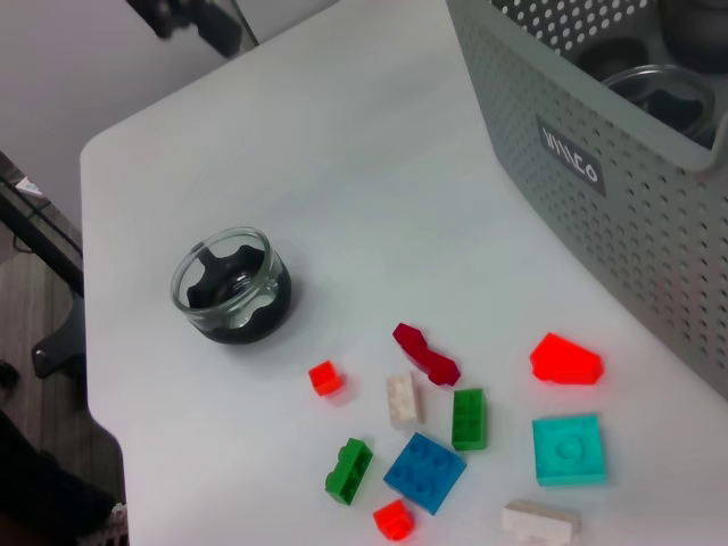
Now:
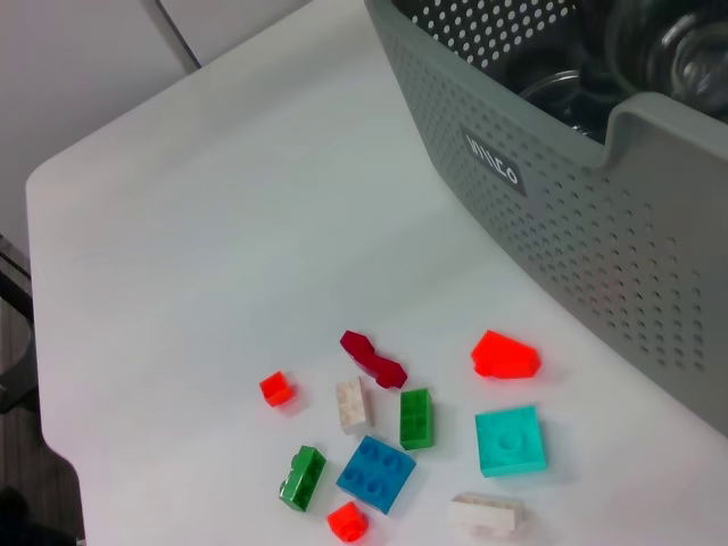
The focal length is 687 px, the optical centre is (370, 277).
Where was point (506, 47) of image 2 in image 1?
[580, 37]
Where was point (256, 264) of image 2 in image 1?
[308, 249]
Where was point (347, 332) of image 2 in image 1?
[400, 325]
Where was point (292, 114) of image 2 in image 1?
[350, 97]
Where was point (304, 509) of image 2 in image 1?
[349, 502]
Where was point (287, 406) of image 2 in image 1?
[335, 396]
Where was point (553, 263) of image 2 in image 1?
[627, 268]
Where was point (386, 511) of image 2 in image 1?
[433, 511]
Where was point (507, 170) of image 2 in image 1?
[587, 167]
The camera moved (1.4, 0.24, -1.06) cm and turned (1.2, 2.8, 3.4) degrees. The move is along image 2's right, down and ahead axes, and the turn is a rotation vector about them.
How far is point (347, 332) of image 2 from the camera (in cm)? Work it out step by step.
Same point in image 1: (400, 325)
Lens distortion: small
Without the rotation = (400, 325) rotated by (-1.2, -2.8, -3.4) degrees = (370, 339)
Disparity in x = 370 − 347 = 23 px
Pixels from centre = 370 − 370 = 0 px
Depth = (focal length × move right − pixels from centre × move ahead) / disparity = (687 × 1.4 − 0 × (-1.06)) / 23 = (961.8 − 0) / 23 = 961.8 / 23 = 41.8 cm
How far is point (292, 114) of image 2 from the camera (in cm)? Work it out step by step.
Same point in image 1: (350, 97)
Lens distortion: small
Without the rotation = (350, 97) rotated by (-1.2, -2.8, -3.4) degrees = (306, 114)
Disparity in x = 306 − 292 = 14 px
Pixels from centre = 306 − 370 = -64 px
Depth = (focal length × move right − pixels from centre × move ahead) / disparity = (687 × 1.4 − (-64) × (-1.06)) / 14 = (961.8 − 67.84) / 14 = 893.96 / 14 = 63.9 cm
